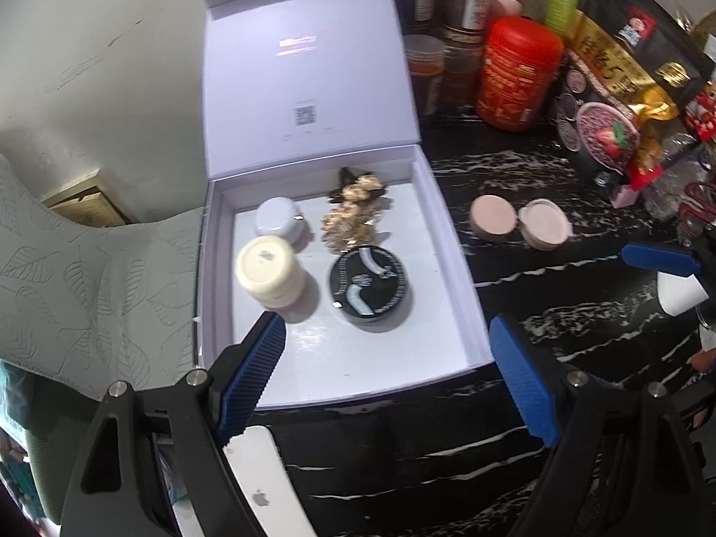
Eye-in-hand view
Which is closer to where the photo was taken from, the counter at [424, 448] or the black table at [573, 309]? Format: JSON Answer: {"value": "counter"}
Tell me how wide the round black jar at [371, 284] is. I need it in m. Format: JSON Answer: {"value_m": 0.068}
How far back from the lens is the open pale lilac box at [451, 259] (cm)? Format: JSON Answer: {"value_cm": 26.6}
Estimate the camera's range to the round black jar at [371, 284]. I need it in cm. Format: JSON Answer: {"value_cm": 25.6}
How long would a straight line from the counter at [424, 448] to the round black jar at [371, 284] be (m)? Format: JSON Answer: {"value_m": 0.156}
